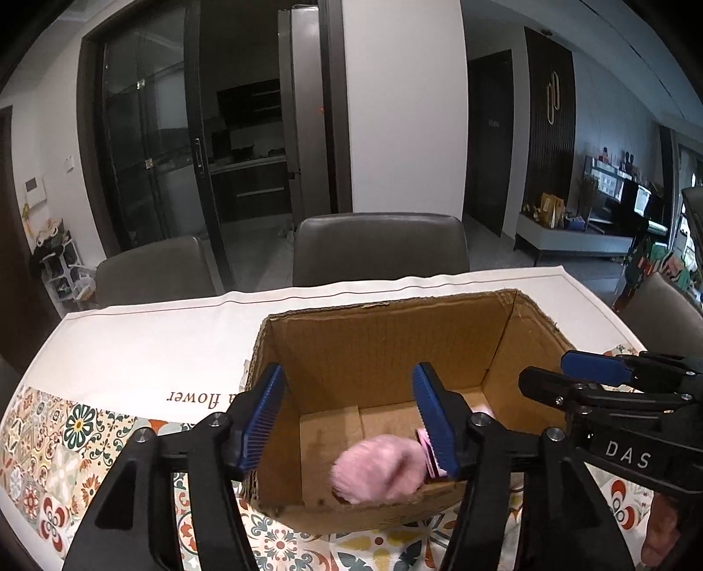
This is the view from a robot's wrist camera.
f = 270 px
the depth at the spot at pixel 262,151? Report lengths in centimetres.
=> 291.3 cm
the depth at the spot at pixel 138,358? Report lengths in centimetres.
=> 36.3 cm
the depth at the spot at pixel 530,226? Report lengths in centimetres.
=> 194.9 cm
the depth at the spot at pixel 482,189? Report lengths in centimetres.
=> 273.1 cm
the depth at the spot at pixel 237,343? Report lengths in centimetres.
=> 39.9 cm
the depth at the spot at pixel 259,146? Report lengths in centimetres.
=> 289.9 cm
